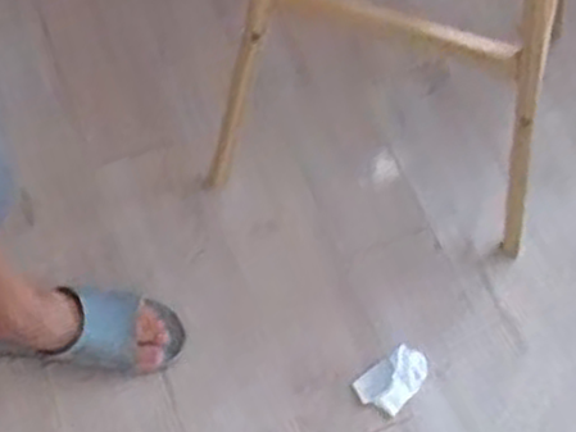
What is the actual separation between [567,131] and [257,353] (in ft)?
2.02

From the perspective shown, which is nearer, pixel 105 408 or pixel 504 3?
pixel 105 408

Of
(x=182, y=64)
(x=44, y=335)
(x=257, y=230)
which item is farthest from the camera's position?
(x=182, y=64)

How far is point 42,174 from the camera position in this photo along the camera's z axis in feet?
4.84

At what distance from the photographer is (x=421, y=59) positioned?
1590 millimetres

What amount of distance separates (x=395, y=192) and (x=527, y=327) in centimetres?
29.3

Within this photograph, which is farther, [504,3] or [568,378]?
[504,3]

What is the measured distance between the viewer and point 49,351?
4.231ft

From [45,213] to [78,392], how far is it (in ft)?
0.93

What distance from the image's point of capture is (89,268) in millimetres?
1389

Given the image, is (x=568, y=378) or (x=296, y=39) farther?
(x=296, y=39)

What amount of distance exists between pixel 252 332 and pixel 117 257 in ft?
0.75

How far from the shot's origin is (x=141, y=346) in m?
1.31

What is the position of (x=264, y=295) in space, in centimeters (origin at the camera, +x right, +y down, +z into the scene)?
(-3.3, 11.5, 138.3)

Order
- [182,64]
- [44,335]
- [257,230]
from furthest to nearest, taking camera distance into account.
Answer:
[182,64], [257,230], [44,335]

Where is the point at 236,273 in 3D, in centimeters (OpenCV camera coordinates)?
(-7.4, 8.4, 139.6)

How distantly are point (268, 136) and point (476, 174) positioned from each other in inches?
13.12

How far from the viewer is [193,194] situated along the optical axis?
1.47 metres

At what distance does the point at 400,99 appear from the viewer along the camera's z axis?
1.56 metres

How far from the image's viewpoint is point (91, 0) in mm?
1653

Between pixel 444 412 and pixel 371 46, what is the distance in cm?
65.2

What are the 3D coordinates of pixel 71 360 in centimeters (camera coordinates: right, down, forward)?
(-29.2, 19.6, 131.1)

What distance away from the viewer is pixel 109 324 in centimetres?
131.7
